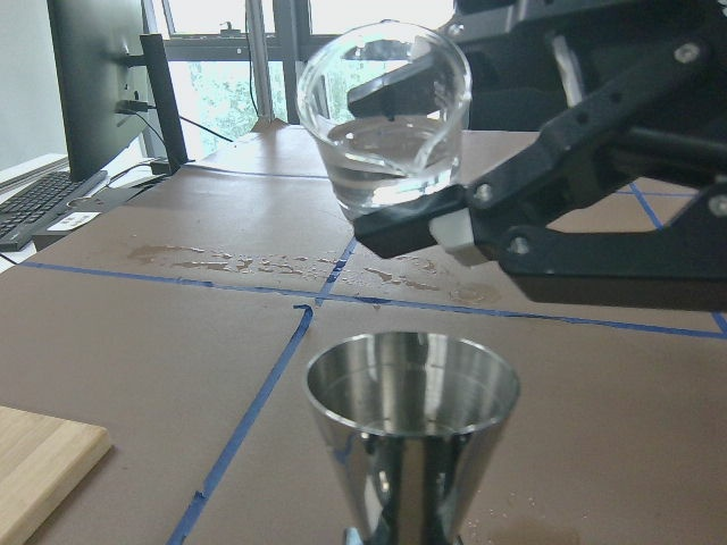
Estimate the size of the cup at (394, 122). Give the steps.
Real span ≈ 5.4 cm
Endpoints: (362, 28), (419, 195)
Apparent span = √((419 - 362)² + (195 - 28)²) = 176 px
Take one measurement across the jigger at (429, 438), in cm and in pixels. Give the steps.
Real span ≈ 5.6 cm
Endpoints: (324, 438), (496, 438)
Apparent span = 496 - 324 = 172 px
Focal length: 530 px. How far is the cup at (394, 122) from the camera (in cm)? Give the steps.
Distance = focal length · real span / apparent span = 530 · 5.4 / 176 = 16.3 cm
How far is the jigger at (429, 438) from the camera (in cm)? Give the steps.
Distance = focal length · real span / apparent span = 530 · 5.6 / 172 = 17.3 cm
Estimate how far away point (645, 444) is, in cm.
37.7
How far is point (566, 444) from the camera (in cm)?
38.0
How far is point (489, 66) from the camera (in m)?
0.173
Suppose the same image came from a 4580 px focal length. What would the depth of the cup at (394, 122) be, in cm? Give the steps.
Distance = focal length · real span / apparent span = 4580 · 5.4 / 176 = 140.5 cm
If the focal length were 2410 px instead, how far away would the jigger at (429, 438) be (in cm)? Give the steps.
Distance = focal length · real span / apparent span = 2410 · 5.6 / 172 = 78.5 cm
